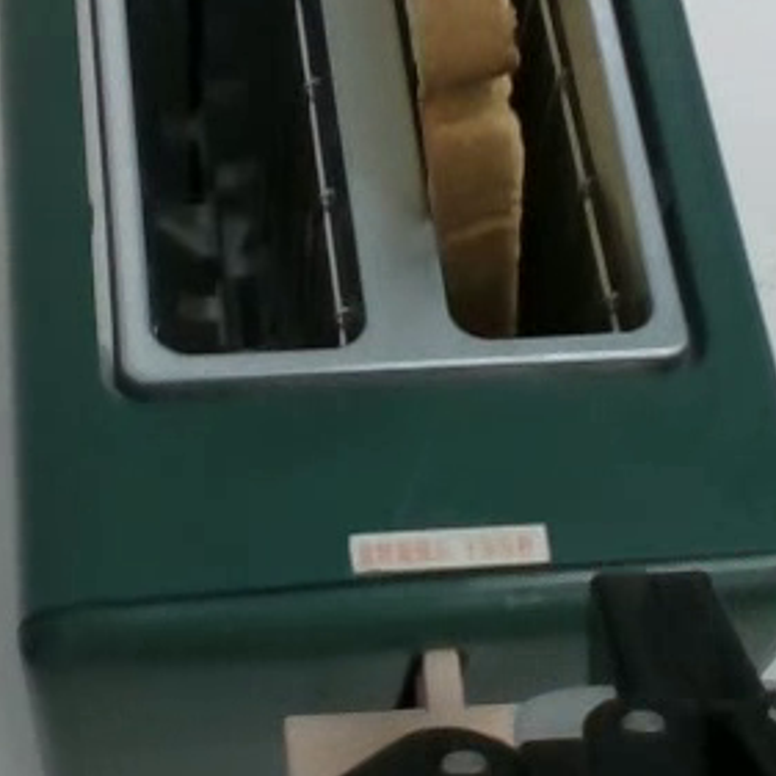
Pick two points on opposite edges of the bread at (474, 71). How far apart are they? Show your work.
True size ≈ 1.7 cm
Endpoints: (415, 80), (518, 65)
Apparent size = √((518 − 415)² + (80 − 65)²) = 104 px
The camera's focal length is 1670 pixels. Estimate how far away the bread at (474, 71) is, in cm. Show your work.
Depth = focal length × true size ÷ apparent size = 1670 × 1.7 ÷ 104 = 27.3 cm
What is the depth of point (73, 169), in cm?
27.8
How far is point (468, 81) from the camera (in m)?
0.26
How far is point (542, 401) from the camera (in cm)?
26.5
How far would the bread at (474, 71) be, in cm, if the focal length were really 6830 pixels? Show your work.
Depth = focal length × true size ÷ apparent size = 6830 × 1.7 ÷ 104 = 111.6 cm
